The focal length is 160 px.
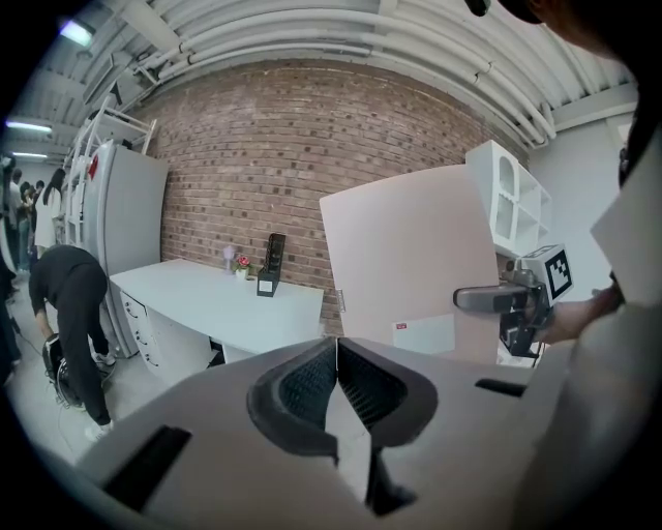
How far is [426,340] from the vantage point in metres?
0.191

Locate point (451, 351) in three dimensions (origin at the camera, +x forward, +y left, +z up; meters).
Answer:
(0.176, -0.172, -0.129)

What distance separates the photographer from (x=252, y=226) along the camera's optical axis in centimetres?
94.1

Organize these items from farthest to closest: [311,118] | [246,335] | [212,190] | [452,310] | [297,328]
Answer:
1. [212,190]
2. [311,118]
3. [297,328]
4. [246,335]
5. [452,310]

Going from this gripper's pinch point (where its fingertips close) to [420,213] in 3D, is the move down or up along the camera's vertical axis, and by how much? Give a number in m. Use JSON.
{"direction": "up", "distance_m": 0.122}

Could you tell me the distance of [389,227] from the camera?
0.211m

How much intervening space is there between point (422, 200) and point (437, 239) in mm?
59

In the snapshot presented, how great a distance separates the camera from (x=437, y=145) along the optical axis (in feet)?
2.729

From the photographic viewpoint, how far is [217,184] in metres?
0.878

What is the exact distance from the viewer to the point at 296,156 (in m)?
0.859

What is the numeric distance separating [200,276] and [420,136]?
1.730m

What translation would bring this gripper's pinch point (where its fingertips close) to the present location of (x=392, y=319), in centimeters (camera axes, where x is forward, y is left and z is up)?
(10.1, -7.9, -2.9)

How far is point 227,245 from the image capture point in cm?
96.2

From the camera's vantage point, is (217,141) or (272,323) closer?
(272,323)

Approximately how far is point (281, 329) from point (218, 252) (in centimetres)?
82.1

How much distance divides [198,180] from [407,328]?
1.469 m

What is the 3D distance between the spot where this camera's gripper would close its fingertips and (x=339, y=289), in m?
0.130

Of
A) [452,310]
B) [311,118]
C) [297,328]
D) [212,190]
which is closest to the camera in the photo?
[452,310]

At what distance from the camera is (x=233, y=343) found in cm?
43.1

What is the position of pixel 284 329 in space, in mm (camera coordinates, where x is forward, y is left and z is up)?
(547, 180, -252)

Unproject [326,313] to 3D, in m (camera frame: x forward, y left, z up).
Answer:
(1.054, 0.045, -0.350)

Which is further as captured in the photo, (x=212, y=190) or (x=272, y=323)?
(x=212, y=190)

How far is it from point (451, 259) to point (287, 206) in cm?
93.0

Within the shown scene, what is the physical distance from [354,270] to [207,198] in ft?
4.055

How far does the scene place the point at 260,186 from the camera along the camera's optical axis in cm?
89.3

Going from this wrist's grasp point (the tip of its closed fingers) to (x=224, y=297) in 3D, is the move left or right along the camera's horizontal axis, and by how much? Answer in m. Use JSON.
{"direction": "left", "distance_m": 0.530}

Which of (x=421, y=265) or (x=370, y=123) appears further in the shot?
(x=370, y=123)
